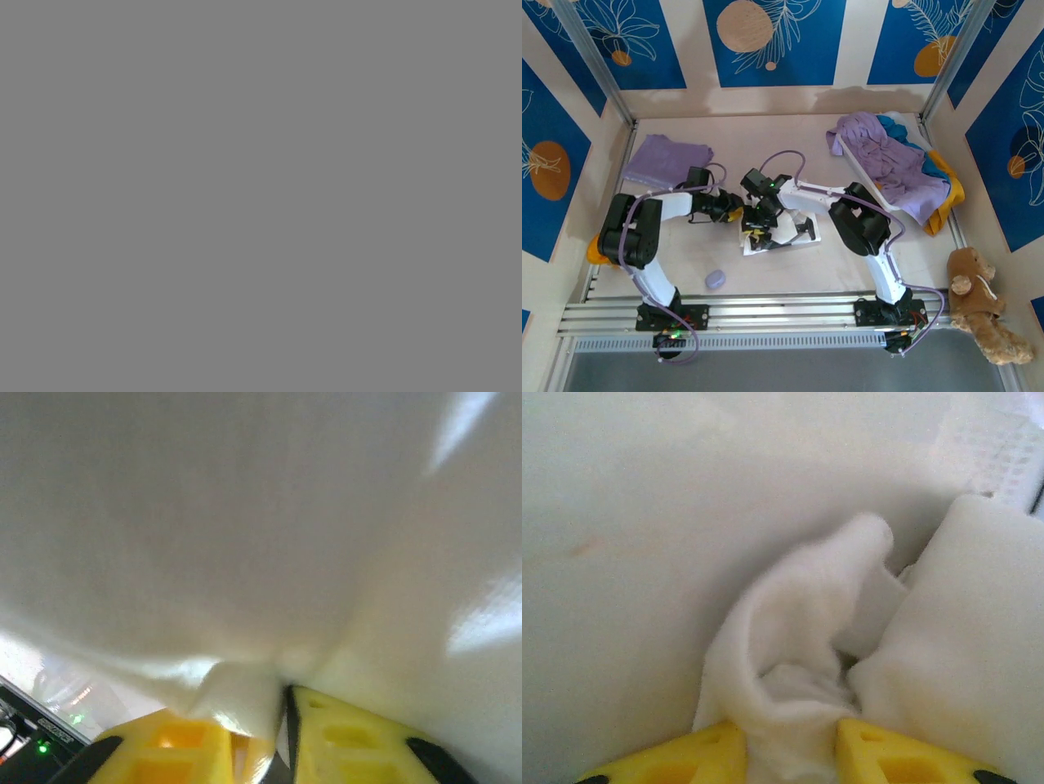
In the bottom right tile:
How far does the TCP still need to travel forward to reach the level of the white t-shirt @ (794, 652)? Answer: 5 mm
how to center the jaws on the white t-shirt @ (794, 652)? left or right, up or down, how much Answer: 1 mm right / 23 mm up
